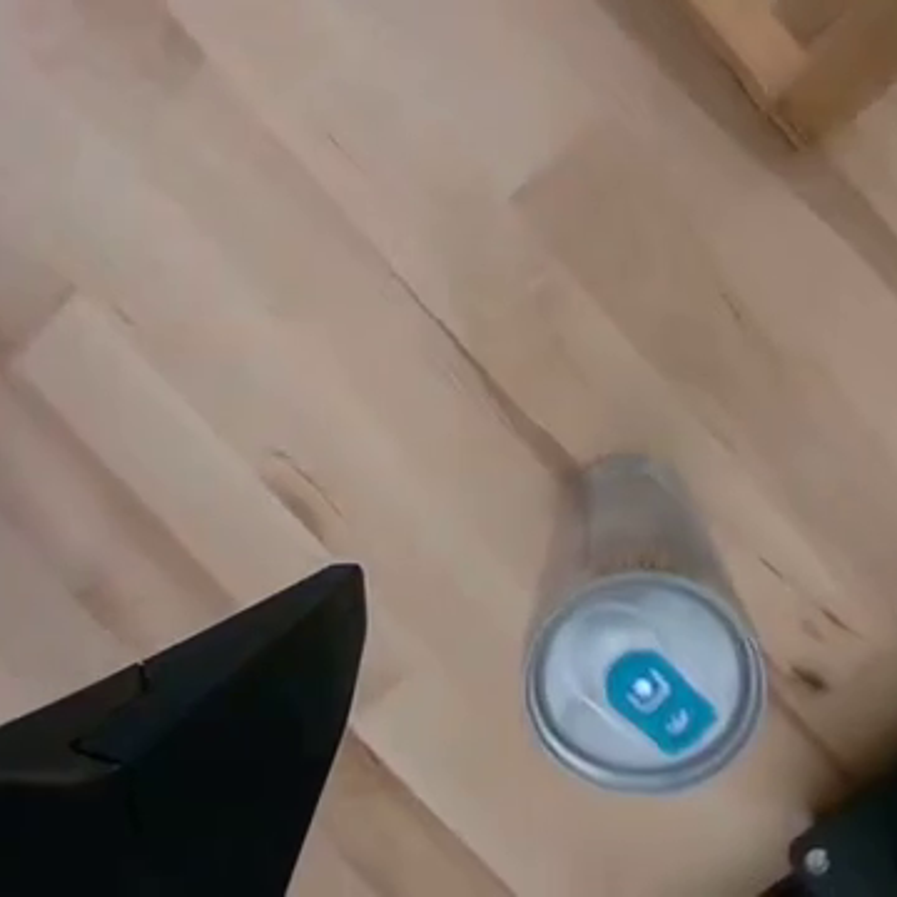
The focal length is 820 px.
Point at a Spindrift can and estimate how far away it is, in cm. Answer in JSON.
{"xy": [646, 676], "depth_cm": 16.9}
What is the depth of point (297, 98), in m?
0.28
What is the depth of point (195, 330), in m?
0.30
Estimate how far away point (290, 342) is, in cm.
29.6
